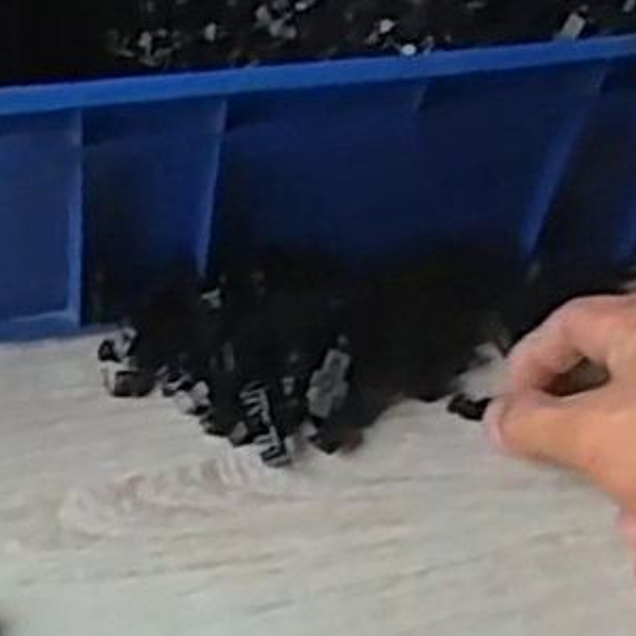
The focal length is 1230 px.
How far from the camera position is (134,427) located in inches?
18.25

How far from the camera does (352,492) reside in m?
0.459

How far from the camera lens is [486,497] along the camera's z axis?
0.471 m

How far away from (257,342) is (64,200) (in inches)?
3.69

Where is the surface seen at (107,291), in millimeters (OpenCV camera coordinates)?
(-81, -10, 467)

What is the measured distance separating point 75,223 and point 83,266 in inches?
0.78

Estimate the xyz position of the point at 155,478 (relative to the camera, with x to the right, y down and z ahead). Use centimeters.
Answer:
(-6.0, 5.9, 45.1)

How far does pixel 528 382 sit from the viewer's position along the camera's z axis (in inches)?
18.91

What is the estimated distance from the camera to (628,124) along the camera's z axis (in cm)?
48.6

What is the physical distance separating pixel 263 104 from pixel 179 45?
9.5cm

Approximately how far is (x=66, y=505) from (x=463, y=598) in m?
0.144

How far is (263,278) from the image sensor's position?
487 millimetres

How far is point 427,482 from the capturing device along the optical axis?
470 mm

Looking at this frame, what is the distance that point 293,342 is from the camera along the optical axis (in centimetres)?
47.3

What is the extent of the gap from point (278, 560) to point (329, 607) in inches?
0.95

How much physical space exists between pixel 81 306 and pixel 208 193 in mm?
72

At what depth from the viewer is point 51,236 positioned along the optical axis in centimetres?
45.0

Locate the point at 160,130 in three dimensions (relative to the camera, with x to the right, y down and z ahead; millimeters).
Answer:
(-54, -64, 415)
